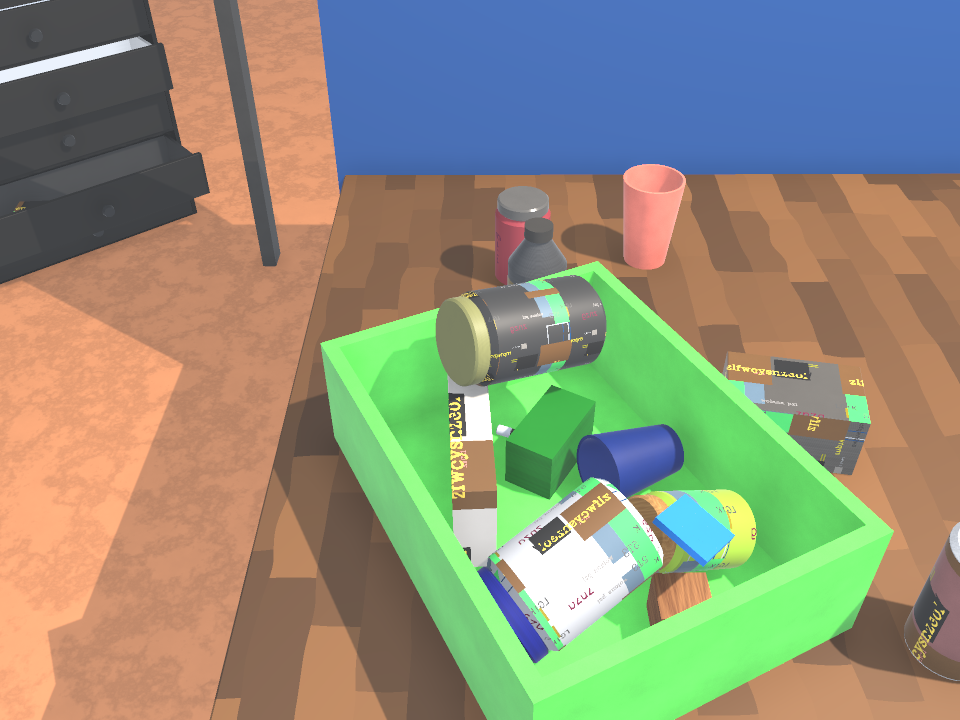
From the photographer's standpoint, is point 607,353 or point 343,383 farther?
point 607,353

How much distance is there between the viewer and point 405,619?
29.28 inches

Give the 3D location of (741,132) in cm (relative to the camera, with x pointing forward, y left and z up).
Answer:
(128.7, -37.1, 32.3)

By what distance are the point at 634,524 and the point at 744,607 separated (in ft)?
0.300

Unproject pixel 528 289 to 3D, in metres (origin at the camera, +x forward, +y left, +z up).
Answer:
(0.801, -0.043, 0.062)

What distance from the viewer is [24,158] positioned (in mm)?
2059

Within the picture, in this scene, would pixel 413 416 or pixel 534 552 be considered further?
pixel 413 416

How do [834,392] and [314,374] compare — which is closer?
[834,392]

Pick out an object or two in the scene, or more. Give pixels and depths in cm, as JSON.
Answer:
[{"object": "box", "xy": [472, 471], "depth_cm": 73.5}, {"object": "block", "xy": [548, 441], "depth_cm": 82.3}]

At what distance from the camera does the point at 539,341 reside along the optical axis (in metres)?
0.784

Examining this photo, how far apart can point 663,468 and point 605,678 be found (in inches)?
10.70

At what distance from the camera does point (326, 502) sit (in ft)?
2.763

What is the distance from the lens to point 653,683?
2.035ft

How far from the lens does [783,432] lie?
73.9 cm

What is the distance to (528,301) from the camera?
2.584 feet

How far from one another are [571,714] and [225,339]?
61.92 inches

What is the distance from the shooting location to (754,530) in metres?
0.741

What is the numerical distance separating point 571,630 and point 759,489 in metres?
0.229
